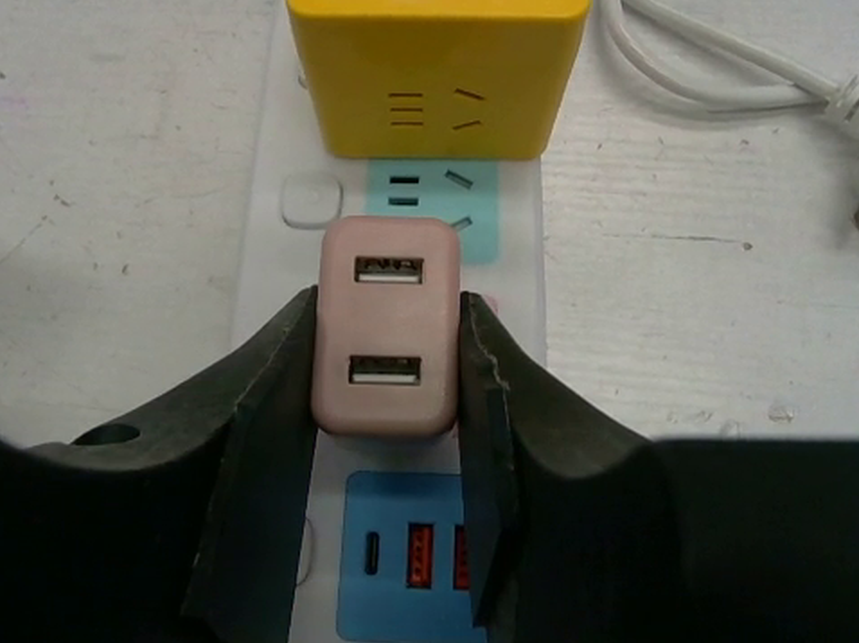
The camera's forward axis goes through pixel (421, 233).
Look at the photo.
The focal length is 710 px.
What are the camera-frame x, y, z coordinates of the light green socket, in inches? The axes are x right, y down, z forward.
(-0.1, -0.5, 7.1)
Find the pink plug in the camera frame (x right, y down, z forward) and report its coordinates in inches.
(-0.2, 0.5, 4.8)
